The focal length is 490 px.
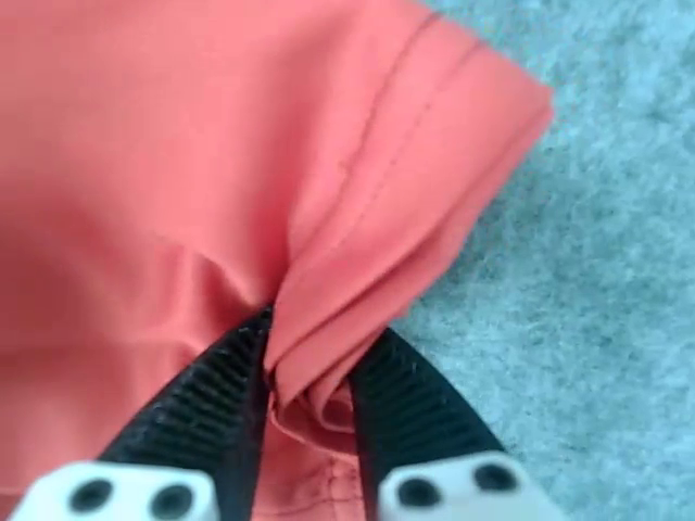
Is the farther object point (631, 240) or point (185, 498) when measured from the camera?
point (631, 240)

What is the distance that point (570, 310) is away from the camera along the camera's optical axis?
121mm

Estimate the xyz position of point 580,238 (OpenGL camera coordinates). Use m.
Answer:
(0.054, 0.004, -0.113)

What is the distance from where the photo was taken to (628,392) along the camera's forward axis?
130 millimetres

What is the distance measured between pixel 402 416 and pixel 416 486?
0.02m

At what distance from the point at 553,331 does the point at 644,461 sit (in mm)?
54

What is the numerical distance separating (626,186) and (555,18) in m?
0.04

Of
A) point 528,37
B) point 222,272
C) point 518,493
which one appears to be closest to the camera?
point 518,493

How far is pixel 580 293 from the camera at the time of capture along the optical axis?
0.12m

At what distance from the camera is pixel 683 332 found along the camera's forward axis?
0.398ft

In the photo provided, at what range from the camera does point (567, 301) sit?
120mm

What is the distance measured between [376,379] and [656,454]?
9.3 cm

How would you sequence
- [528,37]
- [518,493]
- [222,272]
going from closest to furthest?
[518,493], [528,37], [222,272]

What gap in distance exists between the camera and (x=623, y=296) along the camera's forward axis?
0.12 meters

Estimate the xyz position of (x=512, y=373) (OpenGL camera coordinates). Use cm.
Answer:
(4.5, -3.1, -13.0)

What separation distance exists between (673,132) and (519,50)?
1.45 inches

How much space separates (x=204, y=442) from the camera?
8.7 centimetres

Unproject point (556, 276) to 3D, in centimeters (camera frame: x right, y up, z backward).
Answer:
(5.1, -0.5, -11.7)

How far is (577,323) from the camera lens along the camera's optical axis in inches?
4.80

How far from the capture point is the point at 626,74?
9.7 cm

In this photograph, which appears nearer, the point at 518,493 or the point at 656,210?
the point at 518,493

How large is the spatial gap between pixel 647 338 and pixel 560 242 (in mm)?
36

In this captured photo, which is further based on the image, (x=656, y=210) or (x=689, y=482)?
(x=689, y=482)
